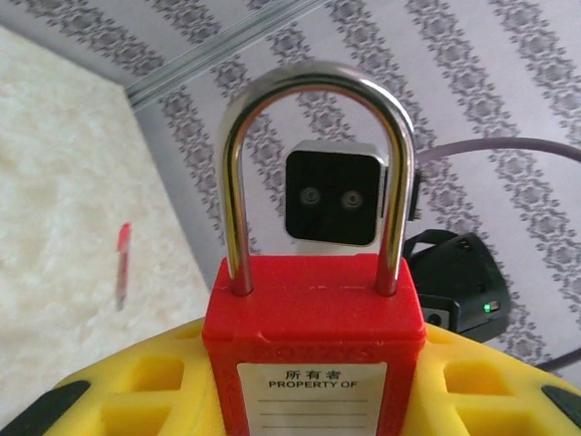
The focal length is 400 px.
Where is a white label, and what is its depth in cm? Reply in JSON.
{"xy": [307, 400], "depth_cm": 7.5}
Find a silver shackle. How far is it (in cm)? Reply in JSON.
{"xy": [284, 81], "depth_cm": 5.6}
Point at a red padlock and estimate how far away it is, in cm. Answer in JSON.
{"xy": [313, 351], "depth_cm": 6.8}
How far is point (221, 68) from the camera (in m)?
0.82
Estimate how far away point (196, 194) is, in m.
0.81
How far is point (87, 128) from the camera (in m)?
0.62
